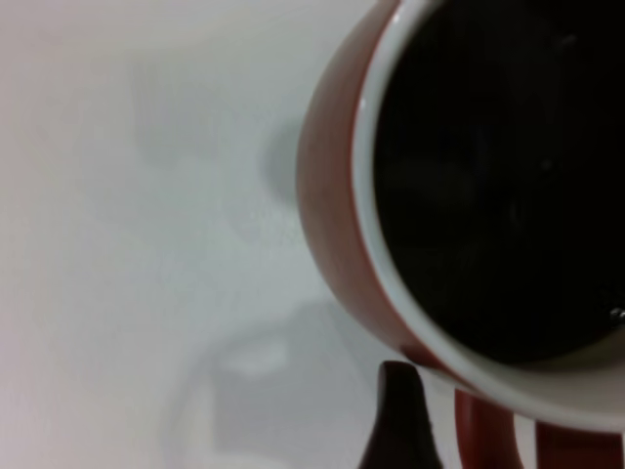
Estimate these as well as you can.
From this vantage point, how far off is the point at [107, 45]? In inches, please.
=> 7.1 in
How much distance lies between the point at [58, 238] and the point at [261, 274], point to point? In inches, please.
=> 2.5 in
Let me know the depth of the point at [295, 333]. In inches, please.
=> 7.5 in
